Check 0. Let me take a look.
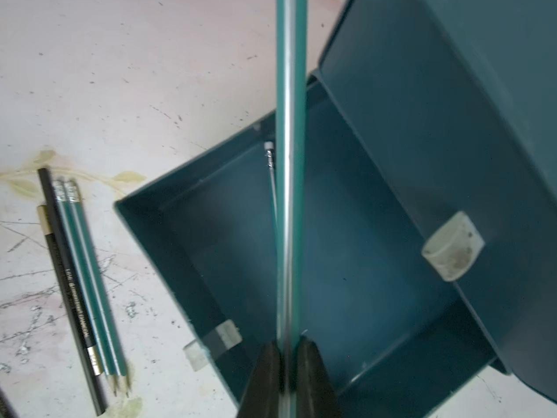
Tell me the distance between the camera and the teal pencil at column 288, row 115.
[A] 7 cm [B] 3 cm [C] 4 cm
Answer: [A] 7 cm
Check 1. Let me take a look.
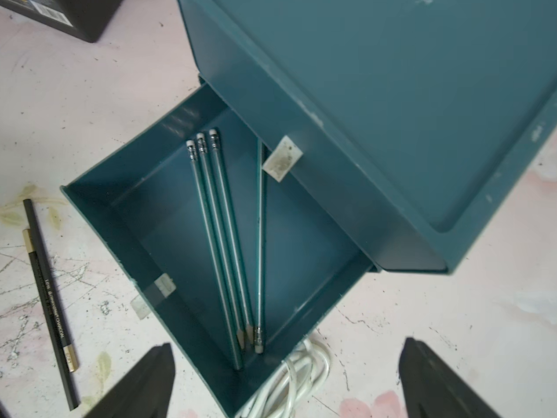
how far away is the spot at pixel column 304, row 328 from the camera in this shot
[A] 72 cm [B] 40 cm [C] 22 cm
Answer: [C] 22 cm
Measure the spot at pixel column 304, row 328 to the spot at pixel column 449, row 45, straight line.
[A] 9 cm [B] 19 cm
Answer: [B] 19 cm
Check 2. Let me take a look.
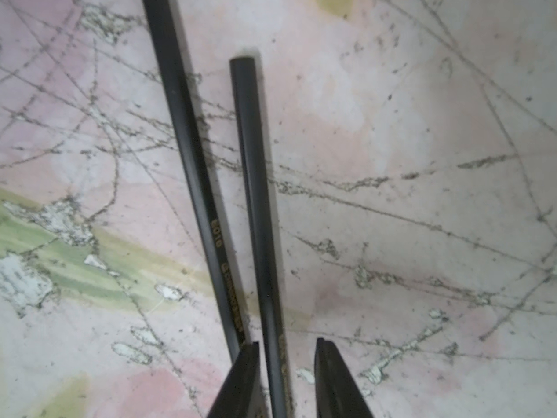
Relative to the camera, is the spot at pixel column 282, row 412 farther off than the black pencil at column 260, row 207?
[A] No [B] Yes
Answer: [B] Yes
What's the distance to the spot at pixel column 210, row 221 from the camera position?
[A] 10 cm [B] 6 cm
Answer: [A] 10 cm
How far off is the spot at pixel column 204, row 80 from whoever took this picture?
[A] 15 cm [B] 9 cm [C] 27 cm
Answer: [B] 9 cm
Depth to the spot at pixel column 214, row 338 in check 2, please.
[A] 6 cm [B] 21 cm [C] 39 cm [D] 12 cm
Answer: [D] 12 cm
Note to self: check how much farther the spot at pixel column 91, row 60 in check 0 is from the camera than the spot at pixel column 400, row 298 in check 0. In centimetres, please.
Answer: 5 cm
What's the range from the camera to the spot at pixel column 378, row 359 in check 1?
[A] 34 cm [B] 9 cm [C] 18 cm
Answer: [A] 34 cm
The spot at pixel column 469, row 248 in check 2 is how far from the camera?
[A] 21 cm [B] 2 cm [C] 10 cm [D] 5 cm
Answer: [C] 10 cm
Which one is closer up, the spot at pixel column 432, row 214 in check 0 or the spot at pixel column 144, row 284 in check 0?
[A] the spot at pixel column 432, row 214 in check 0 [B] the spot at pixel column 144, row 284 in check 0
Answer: [A] the spot at pixel column 432, row 214 in check 0
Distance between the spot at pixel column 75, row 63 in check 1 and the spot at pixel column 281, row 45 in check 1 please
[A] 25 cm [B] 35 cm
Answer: [B] 35 cm
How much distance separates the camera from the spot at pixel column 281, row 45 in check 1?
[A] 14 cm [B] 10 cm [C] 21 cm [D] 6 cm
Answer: [A] 14 cm
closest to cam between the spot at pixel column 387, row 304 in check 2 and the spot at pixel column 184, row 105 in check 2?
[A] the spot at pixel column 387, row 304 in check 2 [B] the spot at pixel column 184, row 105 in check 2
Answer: [B] the spot at pixel column 184, row 105 in check 2
